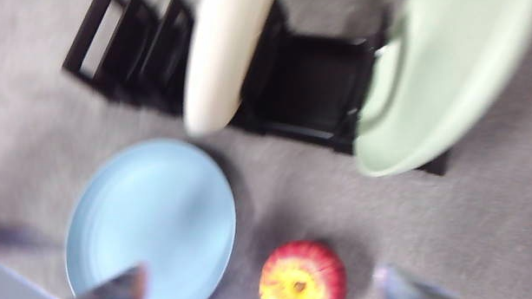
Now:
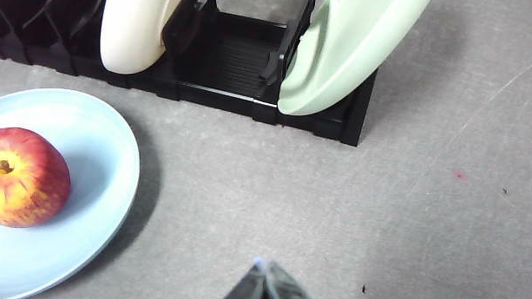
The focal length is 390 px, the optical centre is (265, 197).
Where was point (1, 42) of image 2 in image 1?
[113, 91]
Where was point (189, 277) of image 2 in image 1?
out of view
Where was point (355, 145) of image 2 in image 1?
[442, 174]
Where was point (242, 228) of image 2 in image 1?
hidden
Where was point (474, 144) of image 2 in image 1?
out of view
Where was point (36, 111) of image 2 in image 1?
[150, 160]
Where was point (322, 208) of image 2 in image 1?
[405, 246]
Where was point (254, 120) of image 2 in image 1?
[335, 151]
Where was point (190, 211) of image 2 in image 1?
hidden
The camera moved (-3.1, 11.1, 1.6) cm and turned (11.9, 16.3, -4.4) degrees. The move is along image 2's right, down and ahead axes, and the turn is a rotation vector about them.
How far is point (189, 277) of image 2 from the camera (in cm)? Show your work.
Same point in image 1: out of view, so can't triangulate
Estimated depth: about 30.4 cm
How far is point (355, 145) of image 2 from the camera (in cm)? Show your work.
Same point in image 1: (442, 174)
Lens distortion: small
With the camera's turn undone = (442, 174) rotated by (-11.9, -16.3, 4.4) degrees = (320, 263)
Shift in y = 263 - 145 = 118 px
Pixels from centre = 263 - 197 = 66 px
Depth = (focal length * move down - pixels from centre * move ahead) / shift = (390 * 11.1 - 66 * 1.6) / 118 = (4329 - 105.6) / 118 = 4223.4 / 118 = 35.8 cm
